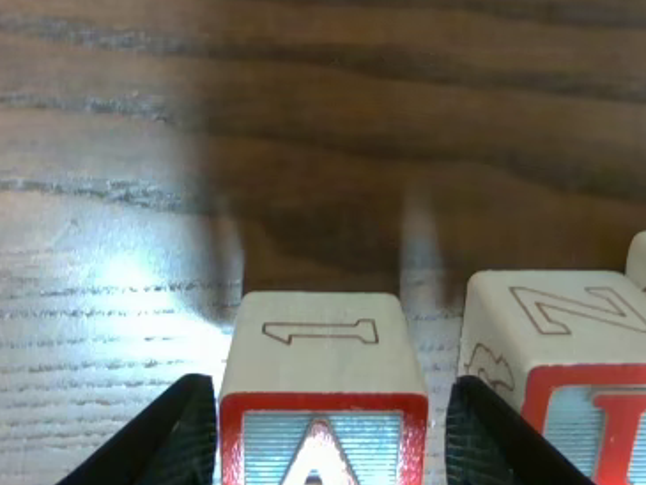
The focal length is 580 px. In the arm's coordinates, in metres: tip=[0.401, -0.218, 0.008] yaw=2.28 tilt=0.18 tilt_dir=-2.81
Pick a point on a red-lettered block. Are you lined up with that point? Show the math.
Red-lettered block: pixel (592, 360)
Where the gripper would land: (320, 404)
Offset right in the image ≈ 0.037 m
Offset up in the image ≈ 0.016 m
Image right, in the arm's axes = (cos(yaw), sin(yaw)) = (cos(2.28), sin(2.28)) = (-0.651, 0.759)
Image up, in the arm's axes = (-sin(yaw), cos(yaw)) = (-0.759, -0.651)
Move = offset right * image right + offset up * image up = 0.037 * (-0.651, 0.759) + 0.016 * (-0.759, -0.651) = (-0.036, 0.018) m
Goal = tip + move = (0.401, -0.218) + (-0.036, 0.018) = (0.365, -0.200) m
Length of the move = sqrt((-0.036)^2 + 0.018^2) = 0.040 m
Lined up (within 0.02 m)? 0.040 >= 0.02, so no
